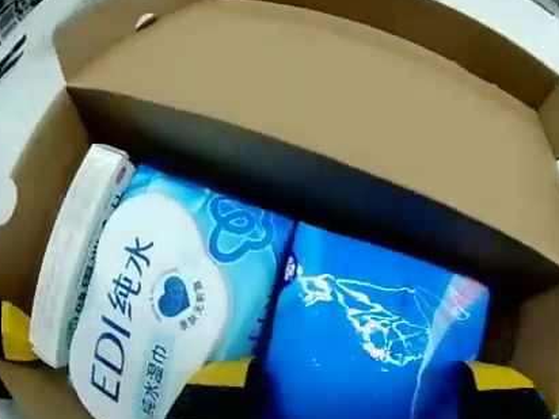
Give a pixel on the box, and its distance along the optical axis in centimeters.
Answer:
(341,80), 12.5 centimeters

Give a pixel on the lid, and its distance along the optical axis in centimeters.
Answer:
[300,109], 10.9 centimeters

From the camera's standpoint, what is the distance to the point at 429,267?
105 millimetres

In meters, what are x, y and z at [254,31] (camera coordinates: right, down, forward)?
(-0.022, -0.110, 0.153)

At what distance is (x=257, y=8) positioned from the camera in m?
0.181

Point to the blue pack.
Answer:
[368,373]

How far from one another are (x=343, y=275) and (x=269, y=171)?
0.167 feet

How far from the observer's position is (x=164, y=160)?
0.143 m

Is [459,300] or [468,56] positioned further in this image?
[468,56]

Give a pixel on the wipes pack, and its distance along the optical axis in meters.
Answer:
(158, 312), 0.106 meters

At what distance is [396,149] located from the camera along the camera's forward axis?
0.099m

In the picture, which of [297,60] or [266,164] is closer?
[266,164]

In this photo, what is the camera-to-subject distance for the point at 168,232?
119 mm

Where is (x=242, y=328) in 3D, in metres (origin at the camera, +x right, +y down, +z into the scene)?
(-0.016, 0.045, 0.104)

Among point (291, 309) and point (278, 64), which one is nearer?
point (291, 309)

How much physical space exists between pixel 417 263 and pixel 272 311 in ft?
0.205

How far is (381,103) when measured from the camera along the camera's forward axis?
116mm

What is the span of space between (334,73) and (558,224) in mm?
131

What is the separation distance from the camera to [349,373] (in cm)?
9.4

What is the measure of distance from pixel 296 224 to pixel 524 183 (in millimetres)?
108

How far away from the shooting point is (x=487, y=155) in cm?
10.4
